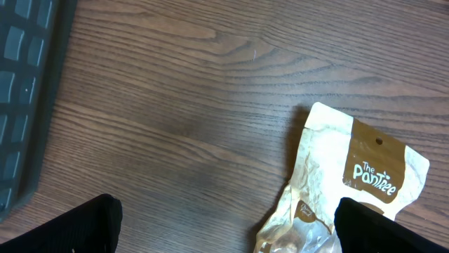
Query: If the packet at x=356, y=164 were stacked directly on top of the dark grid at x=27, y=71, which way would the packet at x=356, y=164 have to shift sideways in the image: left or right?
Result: left
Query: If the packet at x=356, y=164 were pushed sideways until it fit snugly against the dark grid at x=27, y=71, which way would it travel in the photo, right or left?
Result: left
